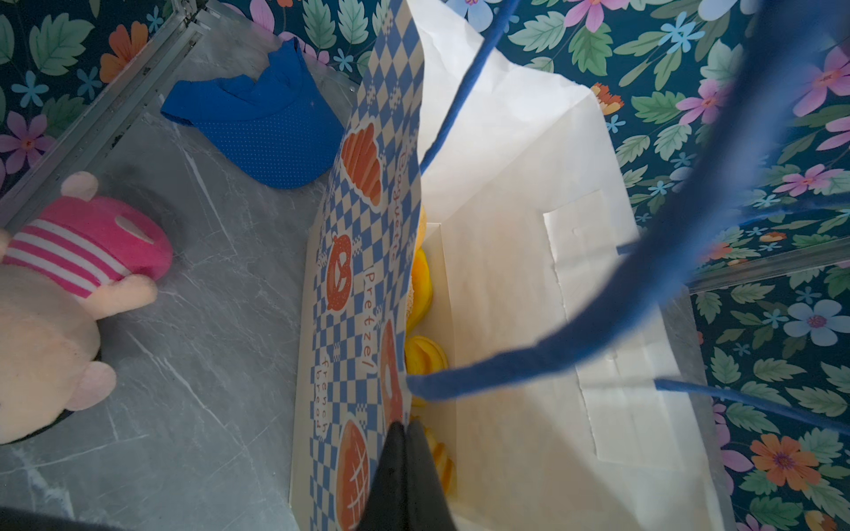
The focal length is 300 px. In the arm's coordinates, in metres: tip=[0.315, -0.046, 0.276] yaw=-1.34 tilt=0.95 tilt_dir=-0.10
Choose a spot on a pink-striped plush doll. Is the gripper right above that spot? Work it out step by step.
Pink-striped plush doll: pixel (69, 257)
Where the gripper would land: (344, 425)
Gap right in the picture: about -0.190 m
Gap up in the picture: about 0.105 m
Picture right, in the arm's axes = (cos(yaw), sin(yaw)) = (cos(-1.34), sin(-1.34)) = (0.229, -0.973)
Picture up, in the arm's axes = (-sin(yaw), cos(yaw)) = (0.973, 0.229)
Move = gap right * picture right + gap up * picture up = -0.190 * (0.229, -0.973) + 0.105 * (0.973, 0.229) = (0.059, 0.209) m
Target = tip + move = (0.315, -0.046) + (0.059, 0.209) = (0.374, 0.163) m
Length of the move = sqrt(0.059^2 + 0.209^2) = 0.217 m
Lined up (within 0.02 m)? 0.217 >= 0.02, so no
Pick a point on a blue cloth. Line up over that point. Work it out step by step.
Blue cloth: pixel (262, 128)
Where the gripper would land: (344, 425)
Gap right in the picture: about -0.091 m
Gap up in the picture: about 0.300 m
Picture right, in the arm's axes = (cos(yaw), sin(yaw)) = (cos(-1.34), sin(-1.34)) = (0.229, -0.973)
Picture up, in the arm's axes = (-sin(yaw), cos(yaw)) = (0.973, 0.229)
Move = gap right * picture right + gap up * picture up = -0.091 * (0.229, -0.973) + 0.300 * (0.973, 0.229) = (0.271, 0.157) m
Target = tip + move = (0.315, -0.046) + (0.271, 0.157) = (0.586, 0.111) m
Length of the move = sqrt(0.271^2 + 0.157^2) = 0.313 m
Lined up before the move (within 0.02 m)? 0.313 >= 0.02, so no
